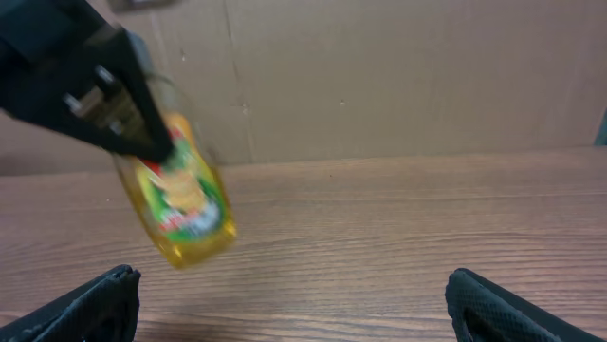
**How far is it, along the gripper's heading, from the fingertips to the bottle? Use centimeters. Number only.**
11.6

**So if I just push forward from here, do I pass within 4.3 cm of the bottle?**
Nope

